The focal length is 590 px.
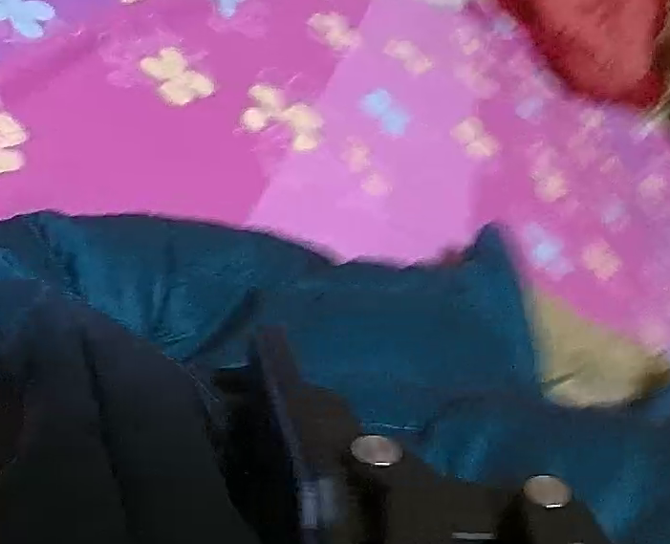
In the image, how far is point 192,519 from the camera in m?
0.079

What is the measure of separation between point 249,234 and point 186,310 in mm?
42

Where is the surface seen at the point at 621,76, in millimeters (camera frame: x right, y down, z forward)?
(500, -293, 867)

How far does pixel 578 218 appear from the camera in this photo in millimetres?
473

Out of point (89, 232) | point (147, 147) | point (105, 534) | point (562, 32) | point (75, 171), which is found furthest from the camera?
point (562, 32)

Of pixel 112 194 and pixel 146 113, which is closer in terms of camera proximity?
pixel 112 194

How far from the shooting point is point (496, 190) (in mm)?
399

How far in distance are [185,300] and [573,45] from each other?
851mm

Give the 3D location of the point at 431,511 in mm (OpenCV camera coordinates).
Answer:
(14, 31, 73)

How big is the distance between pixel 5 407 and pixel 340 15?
398 millimetres

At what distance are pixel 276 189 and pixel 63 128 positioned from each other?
3.86 inches

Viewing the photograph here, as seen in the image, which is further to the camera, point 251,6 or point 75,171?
point 251,6

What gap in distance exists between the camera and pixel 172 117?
247mm

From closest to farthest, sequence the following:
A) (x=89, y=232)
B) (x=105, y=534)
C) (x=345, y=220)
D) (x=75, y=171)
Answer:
(x=105, y=534)
(x=89, y=232)
(x=75, y=171)
(x=345, y=220)

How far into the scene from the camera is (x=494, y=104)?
495mm

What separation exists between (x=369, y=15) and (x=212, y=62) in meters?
0.208

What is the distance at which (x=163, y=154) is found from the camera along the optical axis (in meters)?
0.232

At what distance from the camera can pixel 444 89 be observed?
445 millimetres

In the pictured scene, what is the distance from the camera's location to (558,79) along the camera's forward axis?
0.838 meters

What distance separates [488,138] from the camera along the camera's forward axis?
1.454ft

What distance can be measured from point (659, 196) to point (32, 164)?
80.6 centimetres

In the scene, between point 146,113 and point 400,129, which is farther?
point 400,129

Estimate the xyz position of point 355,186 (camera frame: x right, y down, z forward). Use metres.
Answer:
(0.011, -0.043, 0.299)
